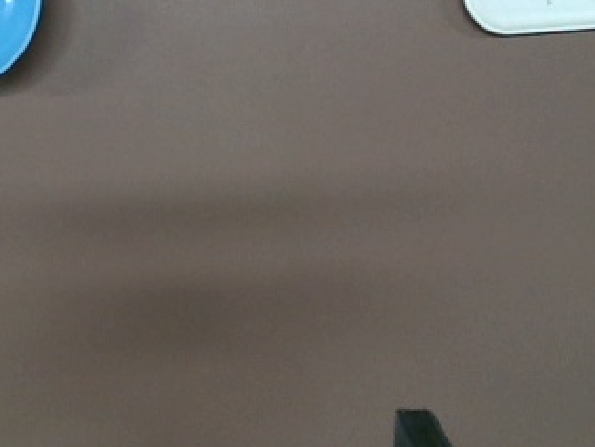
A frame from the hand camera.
### Looking at this photo, what's the depth of the spot at [258, 209]?
57.0 centimeters

### What's the distance from my viewpoint to the spot at [452, 407]?
62.6 centimeters

### Estimate depth: the spot at [445, 361].
61.5 centimeters

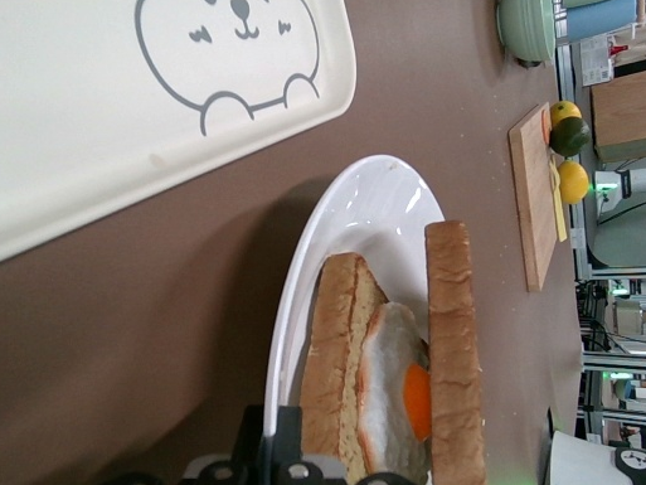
### Looking at this photo, what's the depth of the spot at [383, 28]?
31.8 centimeters

### What's the distance from my viewpoint to the spot at [39, 273]?
11.8 centimeters

### Estimate depth: the spot at [398, 242].
25.2 centimeters

